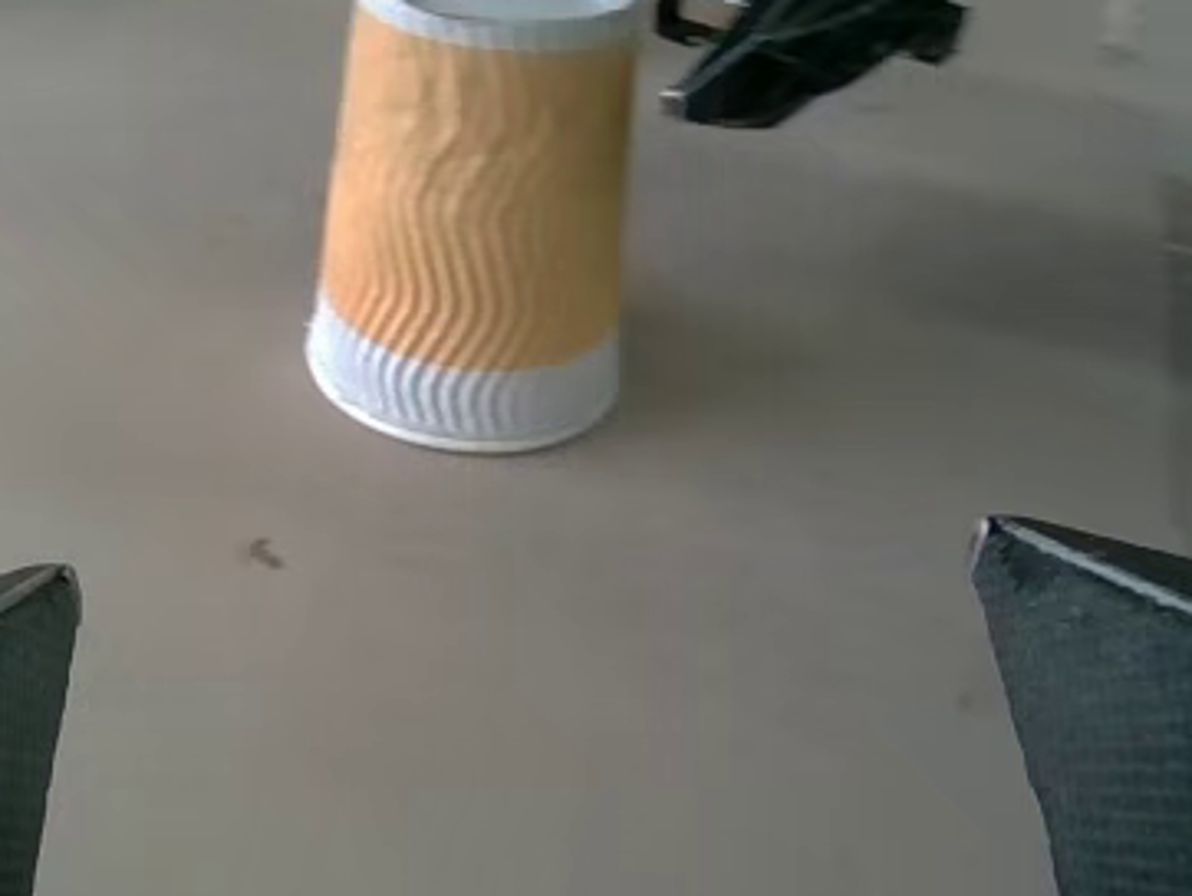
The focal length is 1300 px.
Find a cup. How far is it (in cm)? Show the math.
Location: (462, 334)
Edge pixels: (330, 183), (622, 200)
Apparent size = sqrt((622 - 330)**2 + (200 - 183)**2) = 292 px
Actual size ~ 5.9 cm
Depth = focal length * actual size / apparent size = 1300 * 5.9 / 292 = 26.3 cm
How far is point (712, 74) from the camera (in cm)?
27.9
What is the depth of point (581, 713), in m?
0.214
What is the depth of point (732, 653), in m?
0.226
